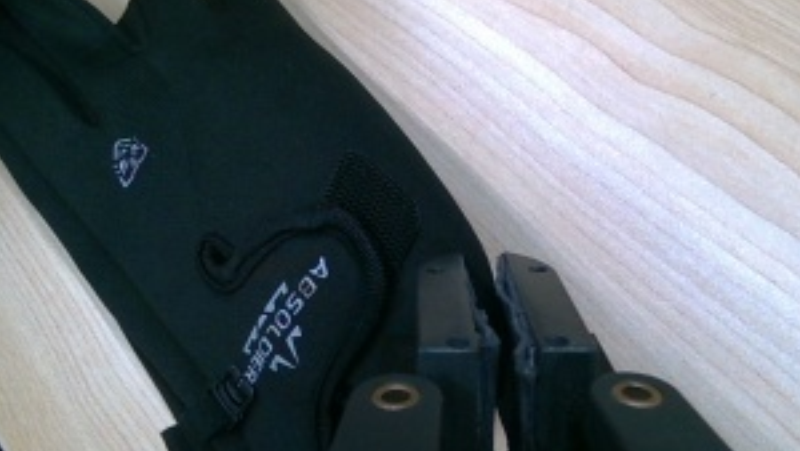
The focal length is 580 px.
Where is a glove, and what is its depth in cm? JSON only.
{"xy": [241, 198], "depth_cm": 16.3}
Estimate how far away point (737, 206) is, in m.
0.172
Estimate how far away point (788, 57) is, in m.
0.184
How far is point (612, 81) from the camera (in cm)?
18.9
